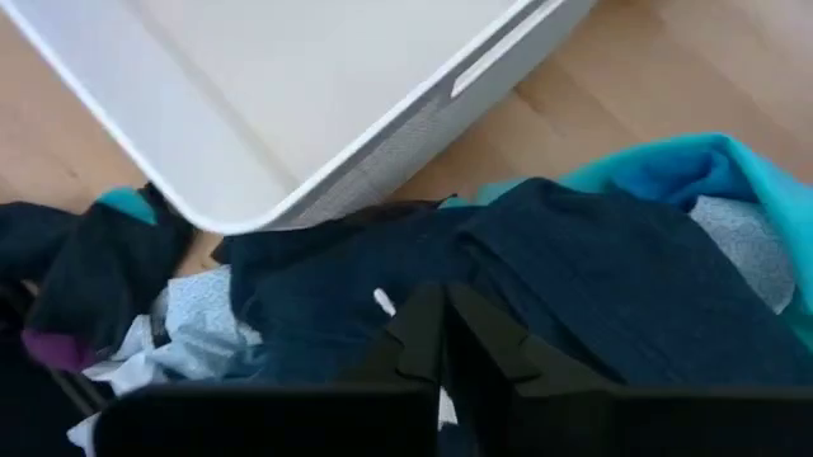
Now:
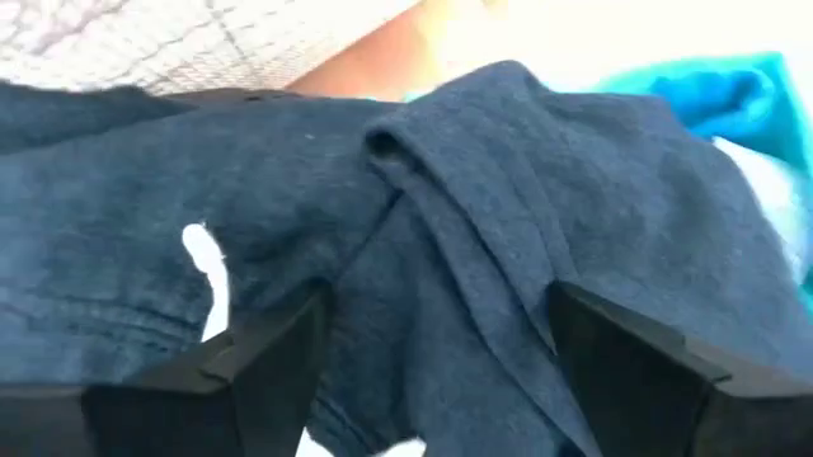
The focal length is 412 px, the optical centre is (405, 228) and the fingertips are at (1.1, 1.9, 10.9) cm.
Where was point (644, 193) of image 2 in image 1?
[623, 248]
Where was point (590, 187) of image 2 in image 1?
[583, 249]
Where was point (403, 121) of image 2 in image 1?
[472, 226]
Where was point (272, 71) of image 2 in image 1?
[386, 186]
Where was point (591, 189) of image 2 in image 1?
[584, 250]
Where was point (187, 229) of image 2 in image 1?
[375, 292]
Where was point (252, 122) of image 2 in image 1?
[394, 233]
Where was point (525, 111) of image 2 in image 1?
[539, 212]
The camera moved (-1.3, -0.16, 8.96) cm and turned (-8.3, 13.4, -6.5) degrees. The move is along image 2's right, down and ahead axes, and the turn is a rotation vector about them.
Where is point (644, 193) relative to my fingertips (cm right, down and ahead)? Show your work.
Same point in image 1: (623, 248)
Lens distortion: small
Without the rotation = (623, 248) rotated by (8.3, -13.4, 6.5) degrees = (511, 206)
Parallax in x = 511 - 644 = -133 px
Pixels from centre = 511 - 405 = 106 px
Depth = (focal length * move right - pixels from centre * move ahead) / parallax = (412 * (-1.3) - 106 * 8.96) / (-133) = (-535.6 - 949.76) / (-133) = -1485.36 / (-133) = 11.2 cm
Right of the camera = (x - centre x) * depth / focal length = (644 - 405) * 11.2 / 412 = 6.5 cm
Down from the camera = (y - centre y) * depth / focal length = (193 - 228) * 11.2 / 412 = -1.0 cm
From the fingertips = (right, down, depth) - fingertips = (6.5, -1.0, 11.2) - (1.1, 1.9, 10.9) = (5.4, -2.9, 0.3) cm
Between the fingers? no
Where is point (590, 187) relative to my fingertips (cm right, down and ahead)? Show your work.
Same point in image 1: (583, 249)
Lens distortion: small
Without the rotation = (583, 249) rotated by (8.3, -13.4, 6.5) degrees = (478, 203)
Parallax in x = 478 - 590 = -112 px
Pixels from centre = 478 - 405 = 73 px
Depth = (focal length * move right - pixels from centre * move ahead) / parallax = (412 * (-1.3) - 73 * 8.96) / (-112) = (-535.6 - 654.08) / (-112) = -1189.68 / (-112) = 10.6 cm
Right of the camera = (x - centre x) * depth / focal length = (590 - 405) * 10.6 / 412 = 4.8 cm
Down from the camera = (y - centre y) * depth / focal length = (187 - 228) * 10.6 / 412 = -1.1 cm
From the fingertips = (right, down, depth) - fingertips = (4.8, -1.1, 10.6) - (1.1, 1.9, 10.9) = (3.7, -3.0, -0.3) cm
Between the fingers? no
